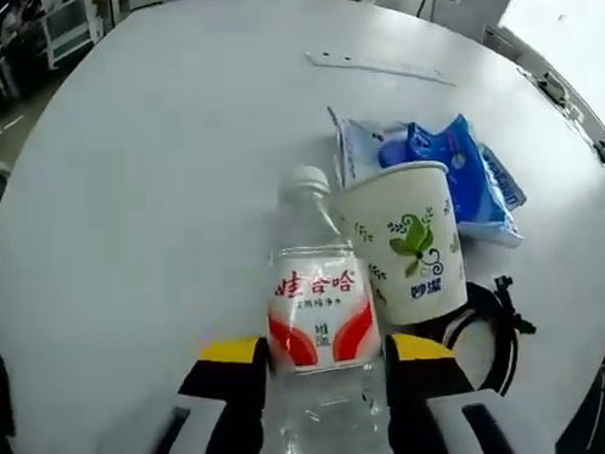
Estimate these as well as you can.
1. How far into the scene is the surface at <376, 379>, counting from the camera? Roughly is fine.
14cm
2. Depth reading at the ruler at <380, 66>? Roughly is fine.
33cm
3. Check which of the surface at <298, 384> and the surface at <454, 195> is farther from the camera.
the surface at <454, 195>
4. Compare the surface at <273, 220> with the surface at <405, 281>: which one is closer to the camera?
the surface at <405, 281>
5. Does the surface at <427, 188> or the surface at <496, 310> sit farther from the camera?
the surface at <496, 310>
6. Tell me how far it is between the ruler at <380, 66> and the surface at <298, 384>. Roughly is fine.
42cm
